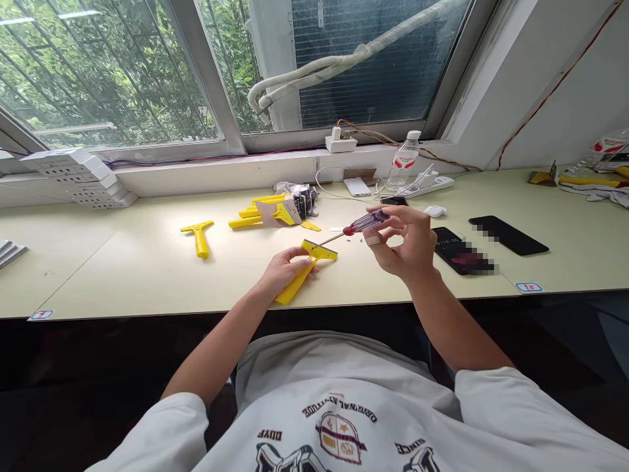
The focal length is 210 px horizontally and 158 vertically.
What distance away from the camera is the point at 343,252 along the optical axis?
0.518 meters

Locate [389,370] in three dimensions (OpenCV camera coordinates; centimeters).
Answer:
(13.5, 32.5, 39.0)

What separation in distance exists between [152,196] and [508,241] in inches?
46.11

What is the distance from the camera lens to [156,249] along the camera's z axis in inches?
21.78

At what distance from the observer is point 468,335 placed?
31.1 cm

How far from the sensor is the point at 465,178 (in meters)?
0.791

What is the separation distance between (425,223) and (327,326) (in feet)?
1.523

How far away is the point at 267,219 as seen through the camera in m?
0.596

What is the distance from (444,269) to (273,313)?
0.455 metres

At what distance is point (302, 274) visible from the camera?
434mm

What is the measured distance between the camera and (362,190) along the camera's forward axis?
28.77 inches

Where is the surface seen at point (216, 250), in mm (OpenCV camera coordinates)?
(-271, 51, 547)

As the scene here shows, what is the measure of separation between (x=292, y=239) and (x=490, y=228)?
51.2cm

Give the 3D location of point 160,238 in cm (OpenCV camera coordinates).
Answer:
(-46.4, 0.9, 58.8)

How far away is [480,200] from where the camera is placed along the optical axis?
2.183 ft

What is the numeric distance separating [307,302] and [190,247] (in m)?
0.389

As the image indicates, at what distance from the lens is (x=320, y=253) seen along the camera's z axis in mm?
477

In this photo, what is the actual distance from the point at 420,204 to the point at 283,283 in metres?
0.534
